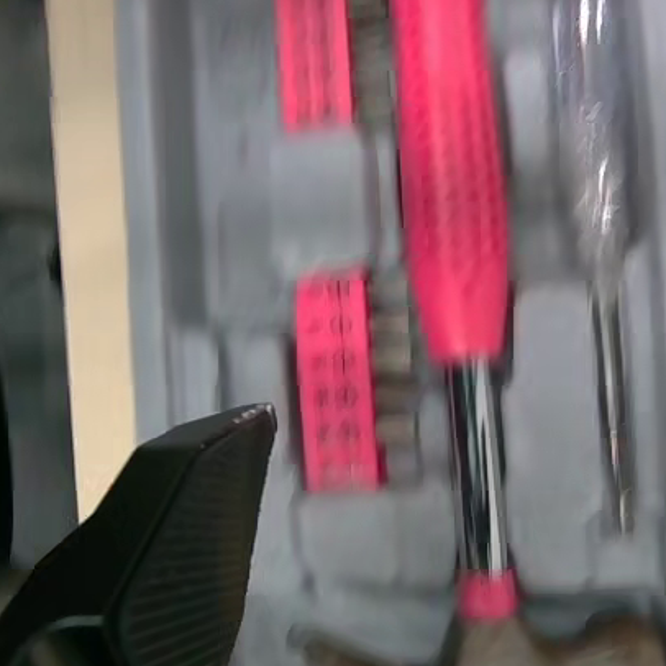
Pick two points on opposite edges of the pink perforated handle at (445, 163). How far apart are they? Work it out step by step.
Actual span ≈ 2.1 cm
Edges: (401, 167), (501, 159)
Span in the image = √((501 - 401)² + (167 - 159)²) = 100 px
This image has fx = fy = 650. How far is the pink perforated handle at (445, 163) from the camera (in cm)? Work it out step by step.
Distance = focal length × actual span / span in the image = 650 × 2.1 / 100 = 13.7 cm
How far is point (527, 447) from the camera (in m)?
0.137
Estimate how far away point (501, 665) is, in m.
0.137
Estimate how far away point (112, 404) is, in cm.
15.4
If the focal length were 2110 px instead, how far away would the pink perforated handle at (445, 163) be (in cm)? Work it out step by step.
Distance = focal length × actual span / span in the image = 2110 × 2.1 / 100 = 44.3 cm
